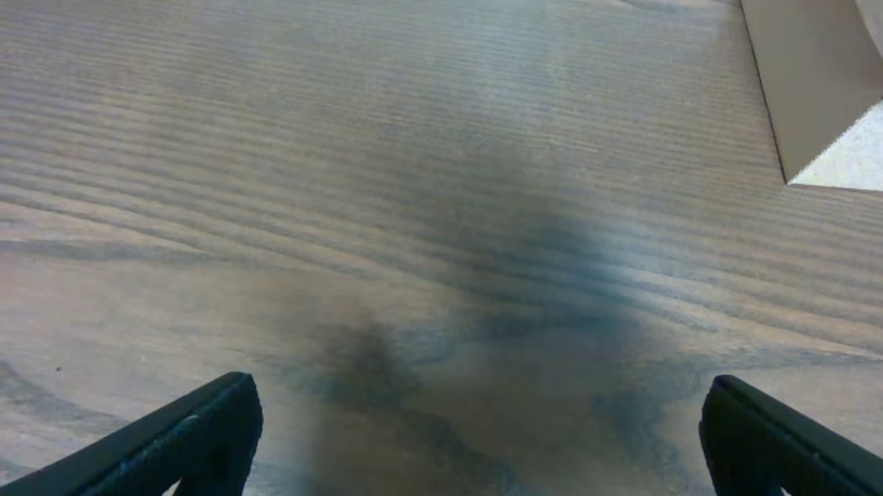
Find the left/right offset of the box located at (848, 19) relative to the tips of the gripper. Give it in m. Tell me briefly.
Best guess: 0.14 meters to the right.

At what distance from the camera does the box located at (848, 19) appear in m? Answer in a sentence.
It's roughly 0.18 meters from the lens.

Is the box located at (848, 19) higher or lower than the gripper's aim point in the wrist camera, and by what distance in m? Tell me briefly.
Looks like 0.06 meters up.

